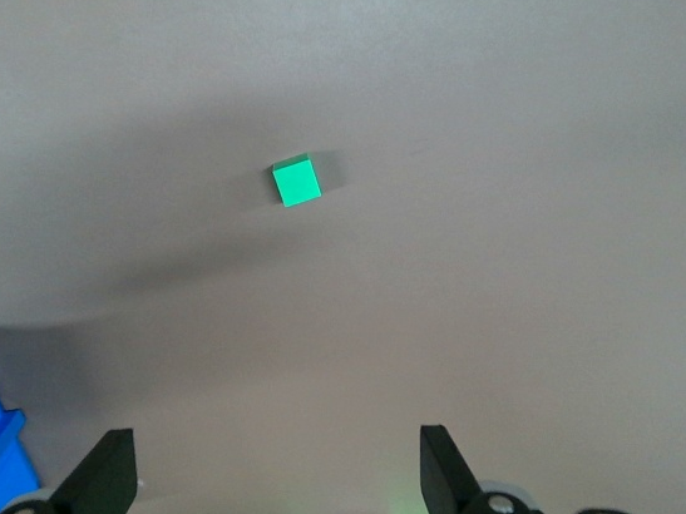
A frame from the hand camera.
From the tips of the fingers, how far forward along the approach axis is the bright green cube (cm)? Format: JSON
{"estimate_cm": 28.0}
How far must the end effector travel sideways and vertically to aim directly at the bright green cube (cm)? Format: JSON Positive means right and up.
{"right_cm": 0.0, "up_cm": 10.2}
